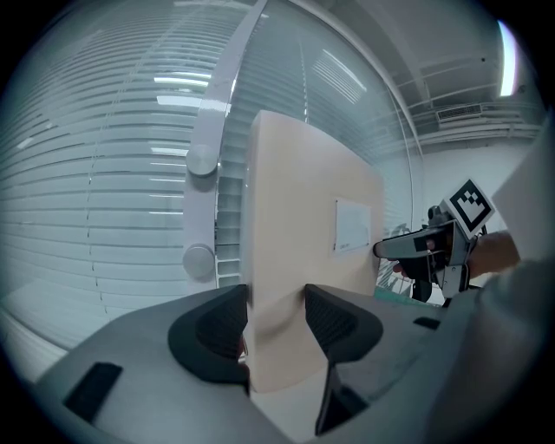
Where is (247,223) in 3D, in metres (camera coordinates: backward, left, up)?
(-0.096, 0.022, -0.001)

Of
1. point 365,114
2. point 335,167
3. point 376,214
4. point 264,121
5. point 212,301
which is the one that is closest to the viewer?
point 212,301

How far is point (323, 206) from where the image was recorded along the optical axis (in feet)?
0.357

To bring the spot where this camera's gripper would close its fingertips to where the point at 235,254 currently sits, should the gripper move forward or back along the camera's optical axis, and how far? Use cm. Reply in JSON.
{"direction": "forward", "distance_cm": 5.5}

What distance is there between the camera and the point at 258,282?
0.090 metres

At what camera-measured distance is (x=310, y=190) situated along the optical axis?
0.104 metres

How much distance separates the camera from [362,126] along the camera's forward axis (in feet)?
1.035

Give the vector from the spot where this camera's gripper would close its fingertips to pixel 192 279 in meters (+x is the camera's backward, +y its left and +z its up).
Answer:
(-0.009, 0.098, -0.008)

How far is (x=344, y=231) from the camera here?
0.121m

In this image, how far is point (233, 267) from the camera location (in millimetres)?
164

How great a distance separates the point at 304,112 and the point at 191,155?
23.1 centimetres

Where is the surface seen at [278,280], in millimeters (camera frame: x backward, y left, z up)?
(-96, -1, -45)

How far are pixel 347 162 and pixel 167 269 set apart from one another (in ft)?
0.784

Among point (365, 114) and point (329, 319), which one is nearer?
point (329, 319)

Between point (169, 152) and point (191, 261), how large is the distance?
0.133 meters

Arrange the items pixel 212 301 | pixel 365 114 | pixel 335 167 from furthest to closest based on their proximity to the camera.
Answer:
pixel 365 114, pixel 335 167, pixel 212 301

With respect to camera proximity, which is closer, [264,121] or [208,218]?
[264,121]

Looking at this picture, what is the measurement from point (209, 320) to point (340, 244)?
120 millimetres

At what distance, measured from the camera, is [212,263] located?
0.411ft

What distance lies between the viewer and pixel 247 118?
0.528 ft

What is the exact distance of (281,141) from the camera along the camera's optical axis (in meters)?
0.093

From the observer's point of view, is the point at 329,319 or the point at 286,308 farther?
the point at 286,308

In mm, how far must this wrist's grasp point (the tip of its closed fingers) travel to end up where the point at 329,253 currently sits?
47

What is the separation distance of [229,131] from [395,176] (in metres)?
0.674

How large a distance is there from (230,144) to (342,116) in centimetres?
31.0

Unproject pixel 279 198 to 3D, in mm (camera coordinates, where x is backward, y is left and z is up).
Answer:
(-95, -2, 18)

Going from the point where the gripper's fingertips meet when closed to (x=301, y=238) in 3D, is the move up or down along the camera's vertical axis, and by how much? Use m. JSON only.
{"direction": "up", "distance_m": 0.040}
